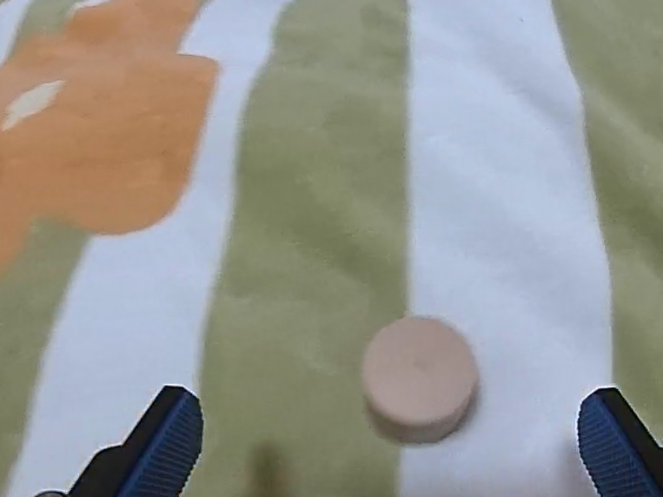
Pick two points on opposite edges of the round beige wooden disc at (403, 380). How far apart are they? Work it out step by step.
Actual size ≈ 3.3 cm
Edges: (361, 380), (479, 380)
Size in the image = 479 - 361 = 118 px
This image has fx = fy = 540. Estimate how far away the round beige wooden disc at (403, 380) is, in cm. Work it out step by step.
Depth = focal length * actual size / size in the image = 540 * 3.3 / 118 = 15.1 cm
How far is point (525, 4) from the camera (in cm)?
21.7
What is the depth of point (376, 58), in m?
0.220
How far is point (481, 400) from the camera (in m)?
0.161
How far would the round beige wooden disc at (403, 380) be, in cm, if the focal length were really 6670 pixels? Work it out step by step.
Depth = focal length * actual size / size in the image = 6670 * 3.3 / 118 = 186.5 cm
